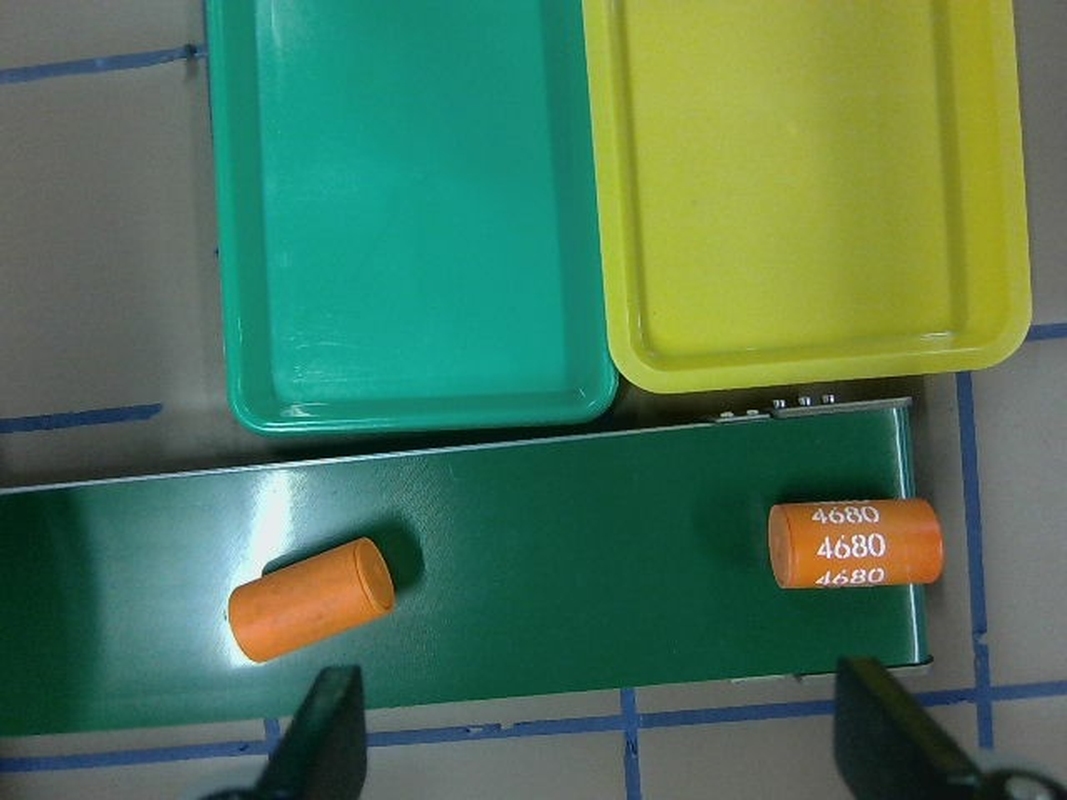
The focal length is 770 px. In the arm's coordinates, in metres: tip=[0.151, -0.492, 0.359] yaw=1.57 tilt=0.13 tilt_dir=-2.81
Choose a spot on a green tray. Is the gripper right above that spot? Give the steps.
Green tray: at (409, 245)
Spot straight below the gripper: (581, 513)
Error right in the image ≈ -0.113 m
Error up in the image ≈ 0.174 m
Image right, in the arm's axes = (cos(yaw), sin(yaw)) = (cos(1.57), sin(1.57)) = (0.001, 1.000)
Image up, in the arm's axes = (-sin(yaw), cos(yaw)) = (-1.000, 0.001)
Move = error right × image right + error up × image up = -0.113 × (0.001, 1.000) + 0.174 × (-1.000, 0.001) = (-0.174, -0.113) m
Target = tip + move = (0.151, -0.492) + (-0.174, -0.113) = (-0.023, -0.605) m
Length of the move = √((-0.174)² + (-0.113)²) = 0.207 m
Lined up (within 0.02 m)? 0.207 ≥ 0.02, so no
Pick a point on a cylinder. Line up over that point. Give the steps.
Cylinder: at (851, 542)
Spot straight below the gripper: (581, 513)
Error right in the image ≈ 0.150 m
Error up in the image ≈ -0.015 m
Image right, in the arm's axes = (cos(yaw), sin(yaw)) = (cos(1.57), sin(1.57)) = (0.001, 1.000)
Image up, in the arm's axes = (-sin(yaw), cos(yaw)) = (-1.000, 0.001)
Move = error right × image right + error up × image up = 0.150 × (0.001, 1.000) + (-0.015) × (-1.000, 0.001) = (0.015, 0.150) m
Target = tip + move = (0.151, -0.492) + (0.015, 0.150) = (0.166, -0.342) m
Length of the move = √(0.015² + 0.150²) = 0.151 m
Already lined up (within 0.02 m)? 0.151 ≥ 0.02, so no
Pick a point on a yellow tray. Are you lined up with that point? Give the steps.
Yellow tray: at (812, 192)
Spot straight below the gripper: (581, 513)
Error right in the image ≈ 0.158 m
Error up in the image ≈ 0.205 m
Image right, in the arm's axes = (cos(yaw), sin(yaw)) = (cos(1.57), sin(1.57)) = (0.001, 1.000)
Image up, in the arm's axes = (-sin(yaw), cos(yaw)) = (-1.000, 0.001)
Move = error right × image right + error up × image up = 0.158 × (0.001, 1.000) + 0.205 × (-1.000, 0.001) = (-0.205, 0.158) m
Target = tip + move = (0.151, -0.492) + (-0.205, 0.158) = (-0.054, -0.334) m
Length of the move = √((-0.205)² + 0.158²) = 0.259 m
Lined up (within 0.02 m)? 0.259 ≥ 0.02, so no
